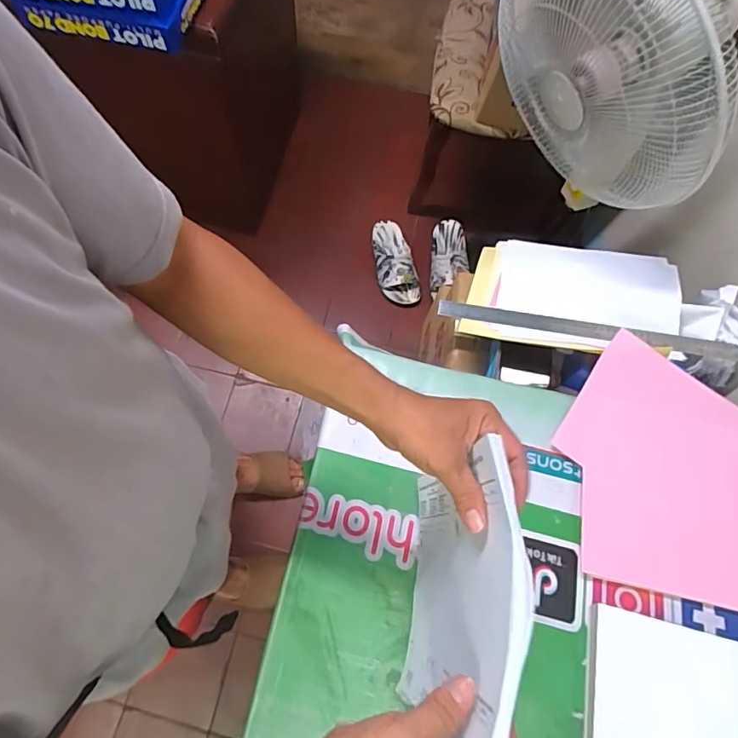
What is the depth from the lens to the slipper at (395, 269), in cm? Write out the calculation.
Edges: (383, 220), (405, 308)
True span across the view ≈ 28.1 cm
Span in pixels = sqrt((405 - 383)^2 + (308 - 220)^2) = 91 px
Focal length ≈ 490 px
Distance = focal length * true span / span in pixels = 490 * 28.1 / 91 = 151.3 cm
